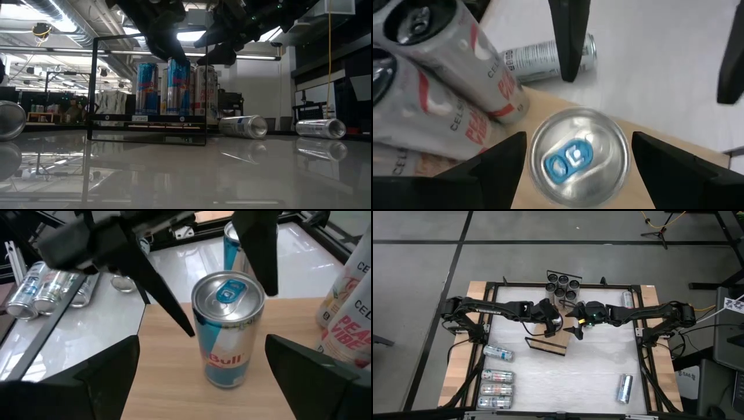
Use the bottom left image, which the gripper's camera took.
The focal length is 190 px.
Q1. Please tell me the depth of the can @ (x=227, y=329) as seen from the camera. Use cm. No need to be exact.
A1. 13 centimetres

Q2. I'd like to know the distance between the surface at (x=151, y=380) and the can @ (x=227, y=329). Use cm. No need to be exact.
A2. 16 centimetres

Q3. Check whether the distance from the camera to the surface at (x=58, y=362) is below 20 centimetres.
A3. No

